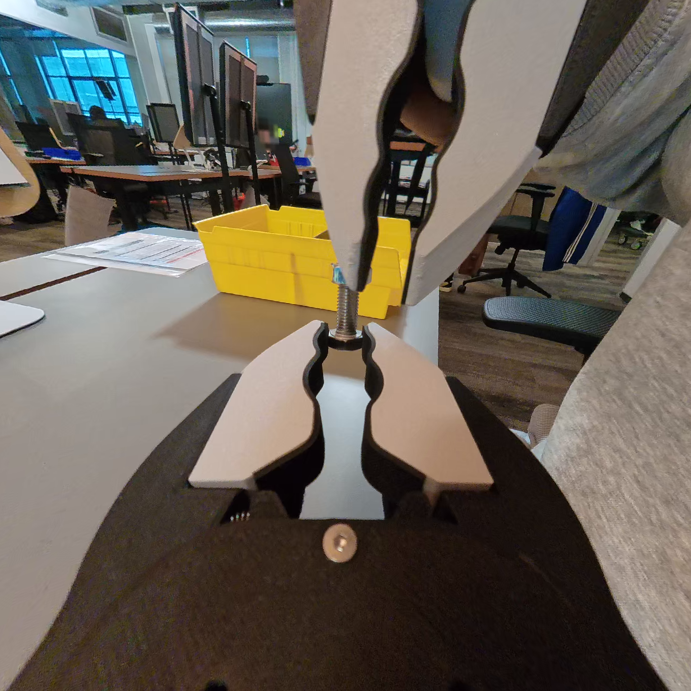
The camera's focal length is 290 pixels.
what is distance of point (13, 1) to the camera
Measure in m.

4.495 m

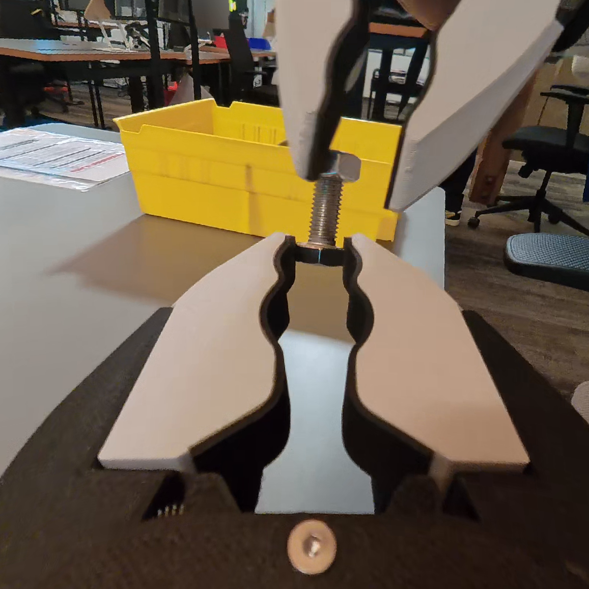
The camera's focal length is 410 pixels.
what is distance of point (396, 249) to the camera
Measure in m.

0.443 m

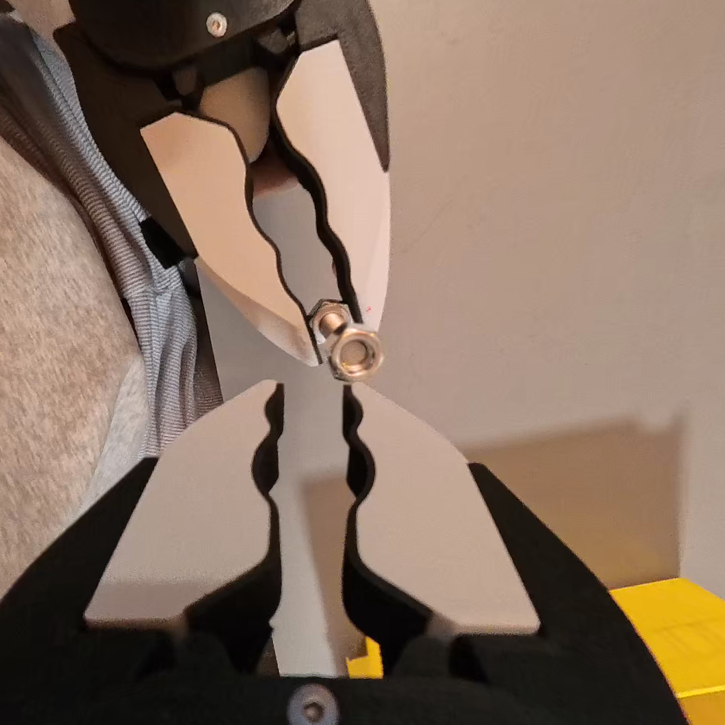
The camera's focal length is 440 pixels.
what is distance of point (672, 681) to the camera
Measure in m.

0.261 m

